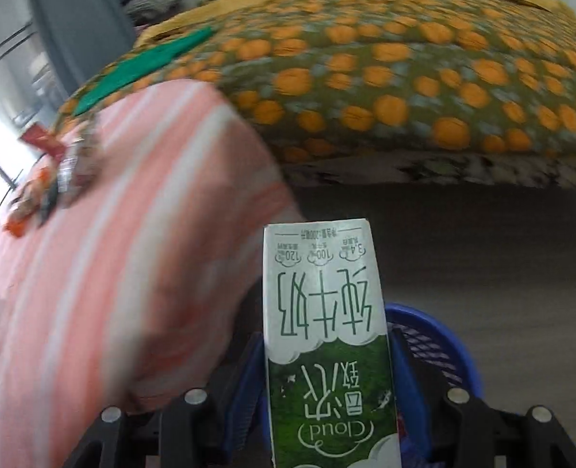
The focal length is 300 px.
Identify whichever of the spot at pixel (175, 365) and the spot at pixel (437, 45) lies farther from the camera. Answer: The spot at pixel (437, 45).
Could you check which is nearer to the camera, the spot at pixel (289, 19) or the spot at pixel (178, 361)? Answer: The spot at pixel (178, 361).
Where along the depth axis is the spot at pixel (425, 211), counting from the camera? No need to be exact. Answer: 0.69 m.
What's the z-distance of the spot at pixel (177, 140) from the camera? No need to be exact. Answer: 0.27 m.
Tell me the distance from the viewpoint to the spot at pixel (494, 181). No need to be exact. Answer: 0.50 m.
